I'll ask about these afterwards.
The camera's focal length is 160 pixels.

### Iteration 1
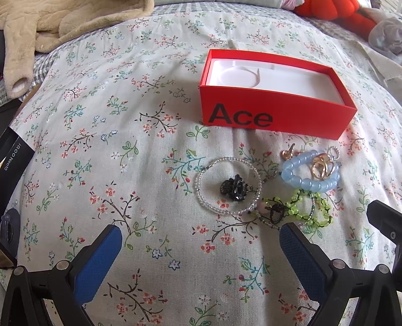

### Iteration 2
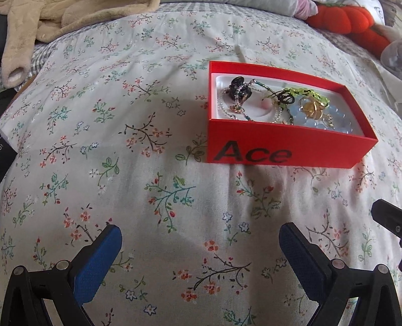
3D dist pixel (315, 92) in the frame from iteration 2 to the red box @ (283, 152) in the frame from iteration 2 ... 0.099 m.
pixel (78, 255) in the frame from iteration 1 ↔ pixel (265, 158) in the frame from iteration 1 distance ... 0.183 m.
